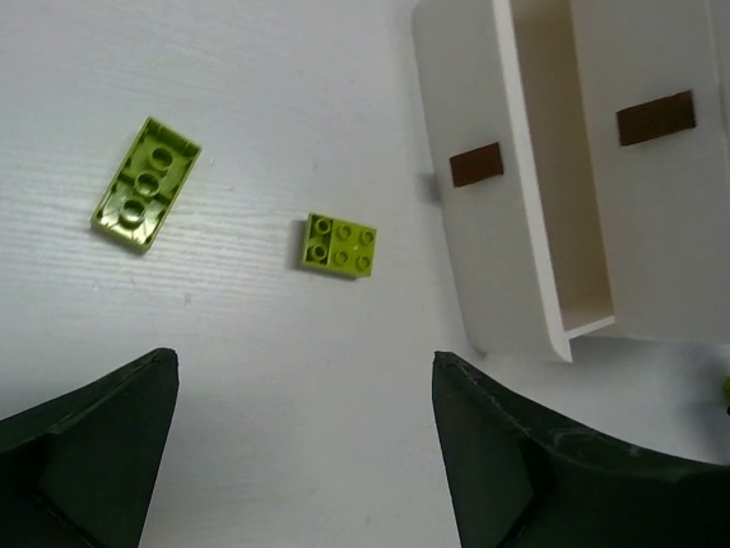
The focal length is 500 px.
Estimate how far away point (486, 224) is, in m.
0.333
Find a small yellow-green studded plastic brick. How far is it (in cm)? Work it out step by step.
Location: (339, 246)
Endpoints: (305, 239), (374, 254)
Span in pixels = sqrt((374 - 305)^2 + (254 - 239)^2) = 71 px
Physical span: about 4.6 cm
Depth = focal length * physical span / span in pixels = 500 * 4.6 / 71 = 32.4 cm
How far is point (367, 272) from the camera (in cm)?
31.9
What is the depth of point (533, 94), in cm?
39.3
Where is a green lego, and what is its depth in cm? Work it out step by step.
Location: (135, 204)
Endpoints: (117, 238), (174, 133)
Span in pixels = sqrt((174 - 117)^2 + (238 - 133)^2) = 119 px
Physical span: about 6.4 cm
Depth = focal length * physical span / span in pixels = 500 * 6.4 / 119 = 26.9 cm
